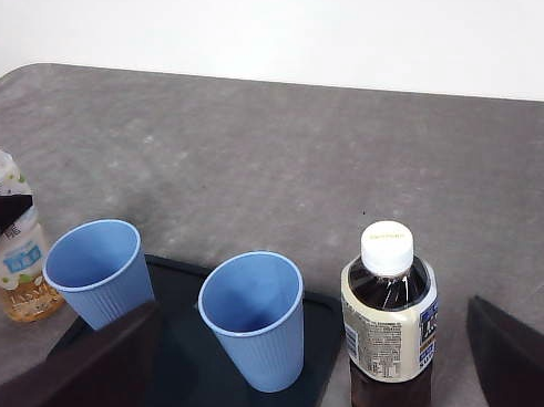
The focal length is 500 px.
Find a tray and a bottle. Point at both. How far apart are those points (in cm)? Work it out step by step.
Tray: pixel (197, 395), depth ≈ 44.6 cm
Bottle: pixel (389, 291), depth ≈ 29.7 cm
Gap across the image ≈ 19.1 cm
Depth gap = 44.6 − 29.7 = 14.9 cm
Distance = √(gap across the image² + depth gap²) = √(19.1² + 14.9²) = 24.2 cm
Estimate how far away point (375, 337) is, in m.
0.31
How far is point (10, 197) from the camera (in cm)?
44.3
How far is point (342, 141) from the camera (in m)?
0.71
